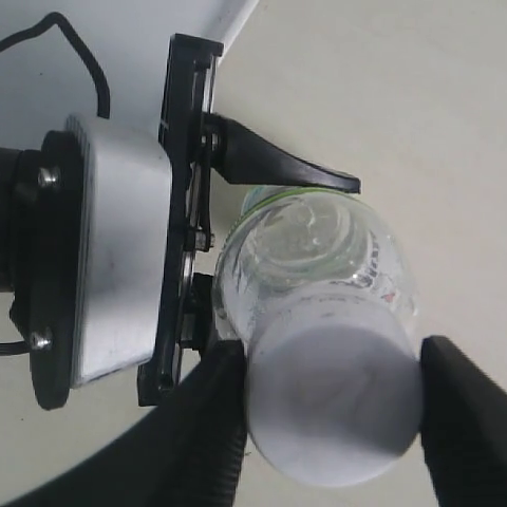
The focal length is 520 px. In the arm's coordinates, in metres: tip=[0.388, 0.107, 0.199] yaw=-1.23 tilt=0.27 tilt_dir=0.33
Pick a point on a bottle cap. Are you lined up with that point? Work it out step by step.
Bottle cap: at (333, 396)
Going straight down, the gripper lands at: (332, 378)
Error right in the image: about -0.001 m
Error up in the image: about 0.003 m
Image right, in the arm's axes = (cos(yaw), sin(yaw)) = (cos(-1.23), sin(-1.23)) = (0.334, -0.942)
Image up, in the arm's axes = (-sin(yaw), cos(yaw)) = (0.942, 0.334)
Move = error right * image right + error up * image up = -0.001 * (0.334, -0.942) + 0.003 * (0.942, 0.334) = (0.002, 0.002) m
Target = tip + move = (0.388, 0.107) + (0.002, 0.002) = (0.390, 0.109) m
Length of the move = sqrt(0.002^2 + 0.002^2) = 0.003 m
Lined up (within 0.02 m)? 0.003 < 0.02, so yes
